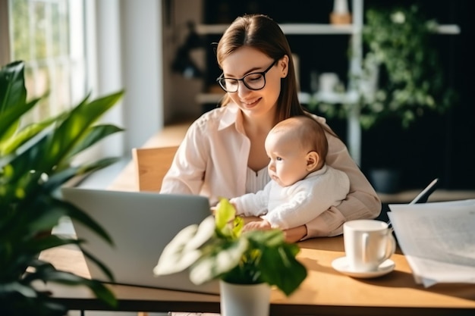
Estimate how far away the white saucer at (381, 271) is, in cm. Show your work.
Edge pixels: (331, 264), (394, 267)
True span ~ 12.5 cm
Apparent span = sqrt((394 - 331)**2 + (267 - 264)**2) = 63 px
Focal length ~ 710 px
Distance = focal length * true span / apparent span = 710 * 12.5 / 63 = 140.9 cm
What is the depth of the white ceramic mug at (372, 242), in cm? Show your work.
Edge pixels: (344, 245), (395, 245)
True span ~ 9.8 cm
Apparent span = 395 - 344 = 51 px
Distance = focal length * true span / apparent span = 710 * 9.8 / 51 = 136.4 cm
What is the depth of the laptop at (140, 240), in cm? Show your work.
Edge pixels: (62, 195), (209, 205)
True span ~ 26.6 cm
Apparent span = sqrt((209 - 62)**2 + (205 - 195)**2) = 147 px
Distance = focal length * true span / apparent span = 710 * 26.6 / 147 = 128.5 cm
